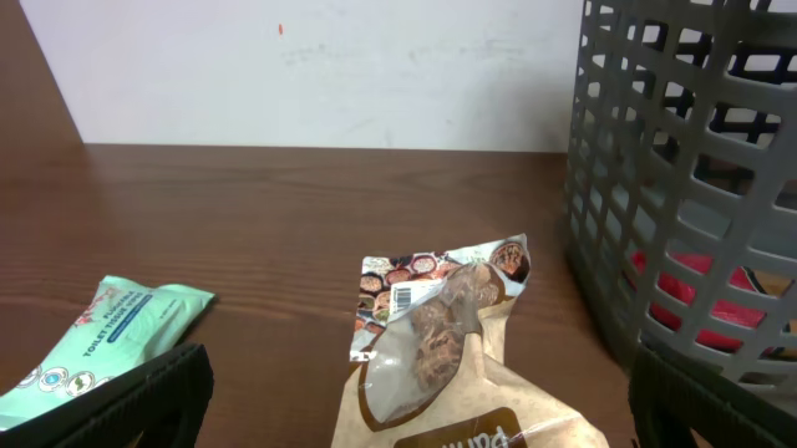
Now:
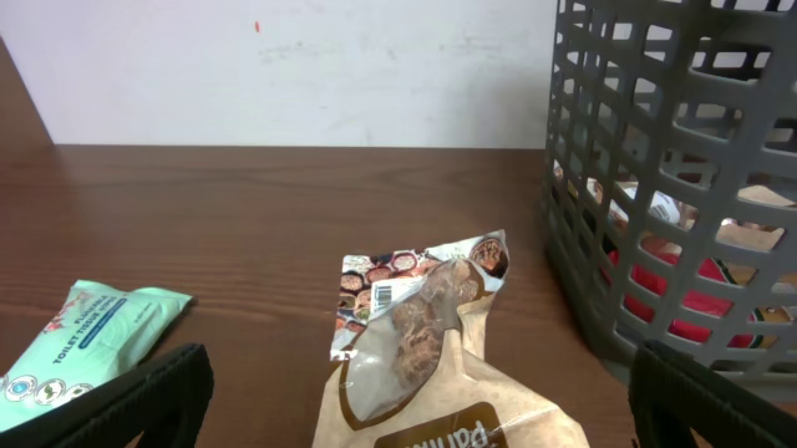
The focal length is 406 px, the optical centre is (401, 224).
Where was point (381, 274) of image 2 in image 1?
[401, 276]
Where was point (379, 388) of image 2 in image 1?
[398, 391]
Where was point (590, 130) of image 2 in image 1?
[616, 134]
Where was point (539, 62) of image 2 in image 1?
[561, 65]
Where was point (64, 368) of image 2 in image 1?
[93, 361]
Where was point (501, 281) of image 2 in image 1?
[522, 286]
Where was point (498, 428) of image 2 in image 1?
[519, 434]
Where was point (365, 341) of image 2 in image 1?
[384, 343]
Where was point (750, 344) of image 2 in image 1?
[782, 356]
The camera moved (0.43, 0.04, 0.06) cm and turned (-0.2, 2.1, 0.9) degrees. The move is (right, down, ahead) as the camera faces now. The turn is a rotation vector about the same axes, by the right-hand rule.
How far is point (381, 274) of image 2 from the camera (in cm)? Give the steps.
In image 1: (401, 276)
Lens distortion: small
Without the rotation = (401, 276) rotated by (0.2, -2.1, -0.9) degrees = (387, 275)
Disparity in x = 387 − 381 = 6 px, too small to triangulate
Estimated depth ≈ 34.6 cm
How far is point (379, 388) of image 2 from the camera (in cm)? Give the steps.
In image 1: (398, 391)
Lens distortion: small
Without the rotation = (398, 391) rotated by (0.2, -2.1, -0.9) degrees = (386, 390)
Disparity in x = 386 − 379 = 7 px, too small to triangulate
Estimated depth ≈ 26.6 cm
